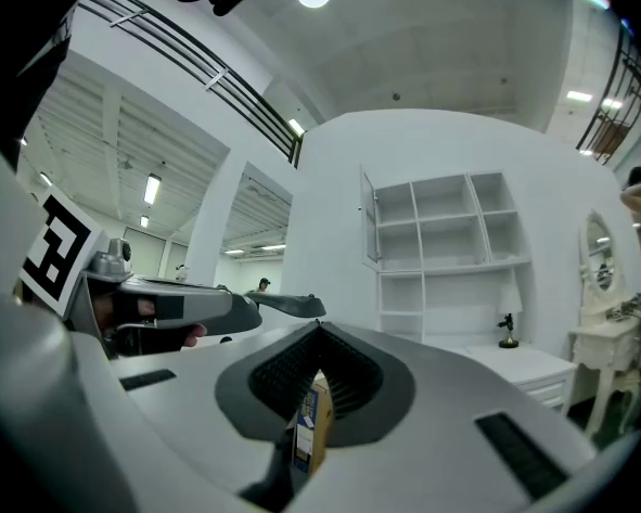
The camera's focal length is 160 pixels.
- Give me the depth of pixel <250, 306>. A rough figure will do.
- 0.6 m
- How much distance separates the camera from pixel <300, 201>? A rough figure will do.
- 2.0 m
- how far between pixel <184, 128> and the cabinet door at <369, 223>
A rough figure will do.
- 1.9 m
